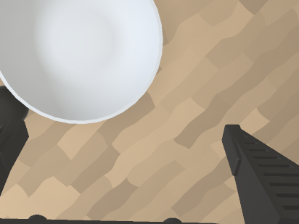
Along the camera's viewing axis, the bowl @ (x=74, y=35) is 25.3 cm out.
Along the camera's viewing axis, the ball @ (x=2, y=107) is 23.1 cm out.
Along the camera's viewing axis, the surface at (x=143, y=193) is 30.6 cm out.
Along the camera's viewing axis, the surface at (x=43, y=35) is 25.0 cm out.
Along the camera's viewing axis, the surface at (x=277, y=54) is 27.7 cm out.
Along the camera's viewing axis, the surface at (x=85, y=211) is 30.6 cm out.
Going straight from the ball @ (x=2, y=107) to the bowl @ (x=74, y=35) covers 9.0 cm.
